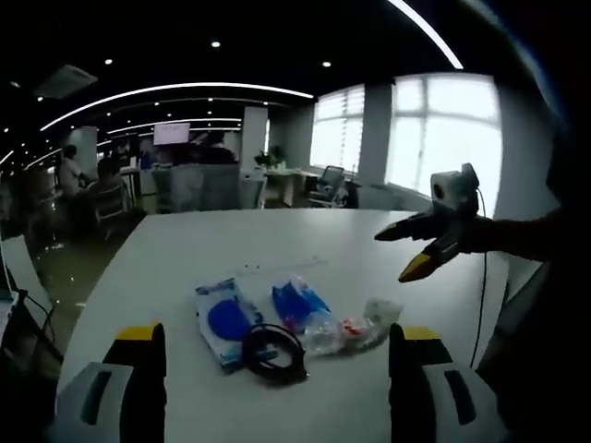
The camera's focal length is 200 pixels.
> Does the spot at 188,236 sit beyond the 90 centimetres mark from the camera? (Y/N)
N
> Range to the spot at 248,299? Roughly is fine. Write numbers in words.
Forty-three centimetres
> does the spot at 310,315 sit further than 20 centimetres away from the lens
(Y/N)
Y
> What depth would a depth sensor at the camera report for the spot at 252,98? Roughly is fine. Write numbers in words.
Four hundred twenty-seven centimetres
> Tell me which of the spot at 444,149 and the spot at 260,300 is more distant from the lens.
The spot at 444,149
> what depth is the spot at 439,309 at
Roughly is fine. Write numbers in words.
Thirty-seven centimetres
> In the actual world, the spot at 248,299 is how far from the spot at 439,309? Roughly is fine. Write numbers in words.
Fifty centimetres
